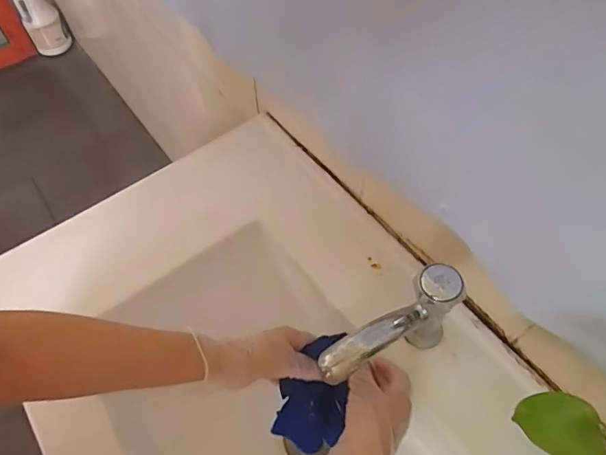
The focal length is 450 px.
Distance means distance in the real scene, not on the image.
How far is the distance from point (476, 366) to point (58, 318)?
432 millimetres

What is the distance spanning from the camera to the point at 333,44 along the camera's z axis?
585mm

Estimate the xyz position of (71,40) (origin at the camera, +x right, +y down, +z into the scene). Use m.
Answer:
(-1.116, -0.900, 2.157)

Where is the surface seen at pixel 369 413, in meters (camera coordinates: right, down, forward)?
(0.060, 0.169, 0.414)

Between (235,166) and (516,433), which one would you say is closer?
(516,433)

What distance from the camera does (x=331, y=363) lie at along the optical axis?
41.3cm

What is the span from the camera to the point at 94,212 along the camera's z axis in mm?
635

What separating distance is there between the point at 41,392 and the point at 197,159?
0.401 m

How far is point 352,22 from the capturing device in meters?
0.568

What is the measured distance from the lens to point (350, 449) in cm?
39.0

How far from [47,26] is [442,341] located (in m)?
2.305

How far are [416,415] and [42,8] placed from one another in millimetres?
2342

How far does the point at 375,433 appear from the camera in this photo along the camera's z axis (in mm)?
398

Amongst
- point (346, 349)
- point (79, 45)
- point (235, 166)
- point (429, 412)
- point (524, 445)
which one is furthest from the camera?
point (79, 45)

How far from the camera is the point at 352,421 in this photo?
412mm

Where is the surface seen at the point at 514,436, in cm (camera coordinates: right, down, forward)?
(22.4, 22.0, 48.6)

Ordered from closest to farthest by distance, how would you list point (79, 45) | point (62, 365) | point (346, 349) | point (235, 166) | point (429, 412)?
point (62, 365), point (346, 349), point (429, 412), point (235, 166), point (79, 45)

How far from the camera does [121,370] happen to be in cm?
37.9

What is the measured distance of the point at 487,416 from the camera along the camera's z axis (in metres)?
0.504

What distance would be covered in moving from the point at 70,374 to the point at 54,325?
0.136 feet

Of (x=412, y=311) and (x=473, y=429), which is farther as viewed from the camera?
(x=473, y=429)

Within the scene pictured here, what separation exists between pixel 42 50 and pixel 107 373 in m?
2.319

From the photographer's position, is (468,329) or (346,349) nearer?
(346,349)
